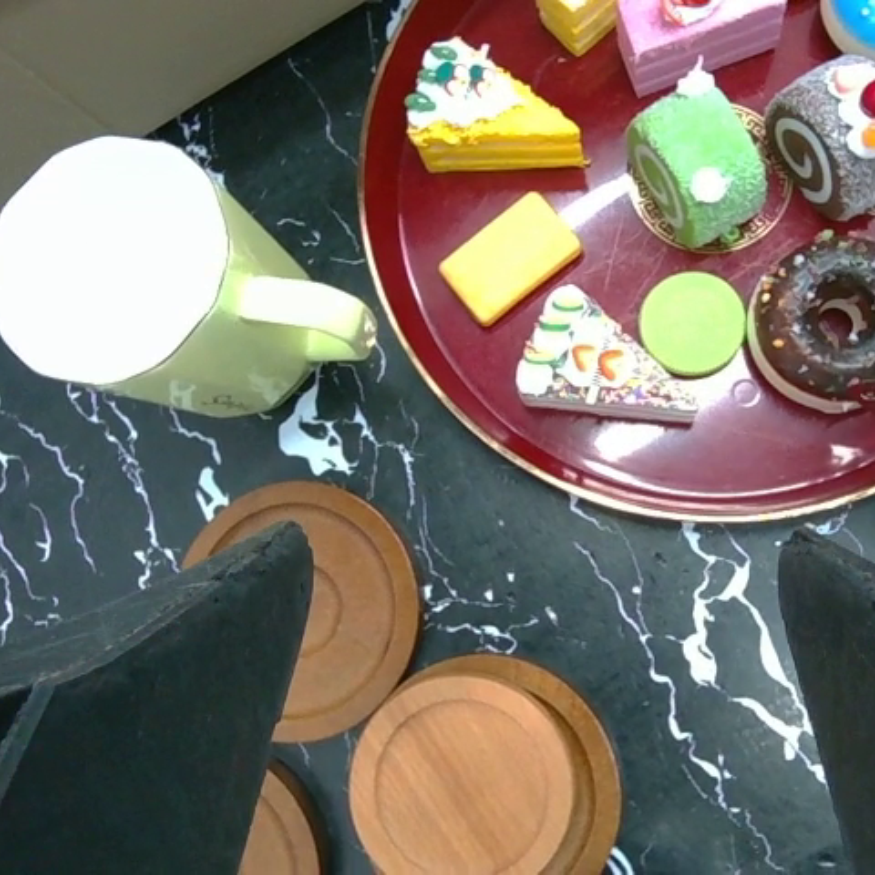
<question>Suppose the chocolate doughnut at 844,274 got nudged directly toward the yellow cake at 485,126. Would it move to the right or left in the image?</question>
<answer>left</answer>
<question>In Hebrew reading order, which of the chocolate doughnut at 844,274 or the yellow cake at 485,126 would be read last?</question>
<answer>the yellow cake</answer>
